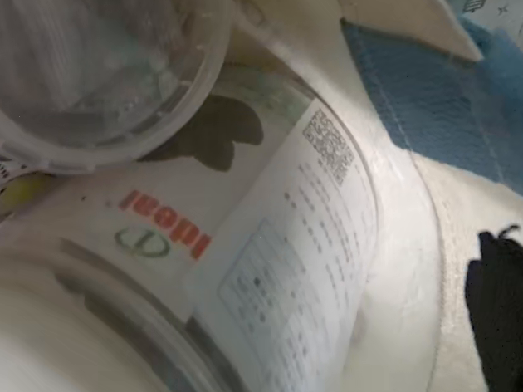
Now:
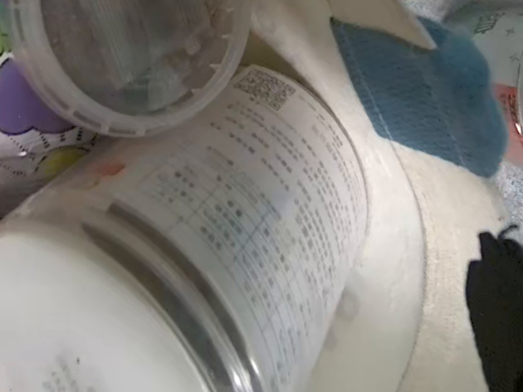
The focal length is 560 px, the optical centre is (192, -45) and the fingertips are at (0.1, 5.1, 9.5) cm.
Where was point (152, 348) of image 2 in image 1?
out of view
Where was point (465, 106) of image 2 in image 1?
[515, 125]
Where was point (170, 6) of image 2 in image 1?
[131, 9]
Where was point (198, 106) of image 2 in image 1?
[167, 132]
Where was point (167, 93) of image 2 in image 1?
[125, 117]
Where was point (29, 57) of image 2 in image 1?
out of view
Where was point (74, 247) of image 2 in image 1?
[35, 296]
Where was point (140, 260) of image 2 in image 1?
[115, 307]
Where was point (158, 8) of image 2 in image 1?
[116, 12]
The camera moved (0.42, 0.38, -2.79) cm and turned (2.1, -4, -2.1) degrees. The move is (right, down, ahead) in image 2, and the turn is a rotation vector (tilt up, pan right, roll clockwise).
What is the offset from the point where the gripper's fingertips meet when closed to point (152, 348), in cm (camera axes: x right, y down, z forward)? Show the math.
Match in image 1: out of view, so can't triangulate
Depth by eye ≈ 11.8 cm
Right of the camera ≈ -0.9 cm
Down from the camera ≈ 7.7 cm
From the fingertips = (right, down, depth) − fingertips = (-0.9, 7.7, 11.8) − (0.1, 5.1, 9.5) = (-1.0, 2.6, 2.3) cm
Between the fingers? no
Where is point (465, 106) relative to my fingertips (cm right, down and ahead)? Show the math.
Match in image 1: (515, 125)
Lens distortion: small
Corrected for the turn = (515, 125) rotated by (-2.1, 4, 2.1) degrees = (567, 169)
Parallax in x = 567 − 465 = 102 px
Pixels from centre = 567 − 192 = 375 px
Depth = (focal length × move right − pixels from centre × move ahead) / parallax = (560 × 0.42 − 375 × (-2.79)) / 102 = (235.2 − (-1046.25)) / 102 = 1281.45 / 102 = 12.6 cm
Right of the camera ≈ 6.1 cm
Down from the camera ≈ 3.1 cm
From the fingertips = (right, down, depth) − fingertips = (6.1, 3.1, 12.6) − (0.1, 5.1, 9.5) = (6.0, -2.0, 3.1) cm
Between the fingers? no
